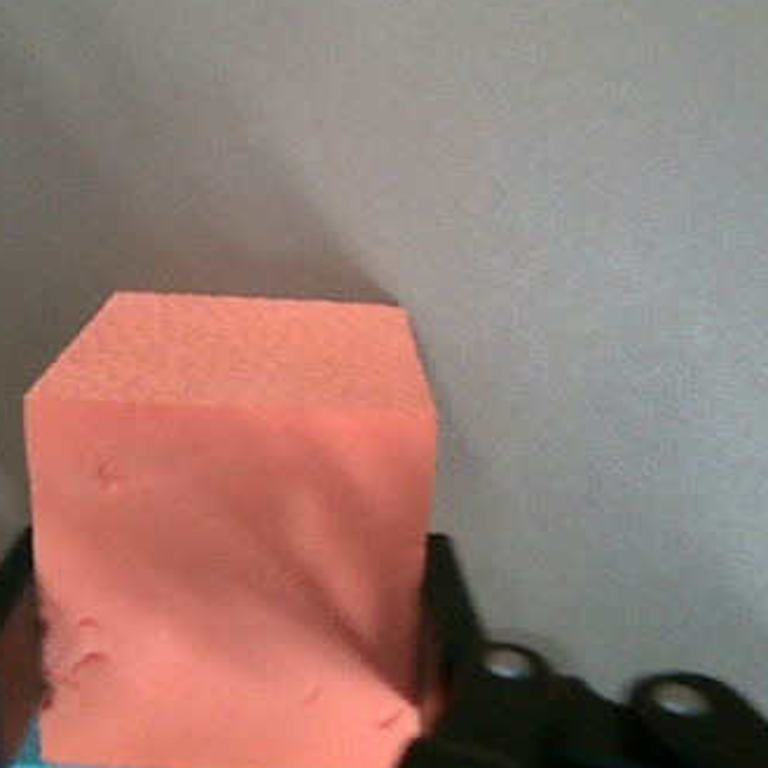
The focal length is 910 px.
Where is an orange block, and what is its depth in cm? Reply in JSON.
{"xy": [230, 450], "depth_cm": 12.6}
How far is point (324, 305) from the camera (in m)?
0.181
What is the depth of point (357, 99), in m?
0.175
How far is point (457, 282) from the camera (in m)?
0.182
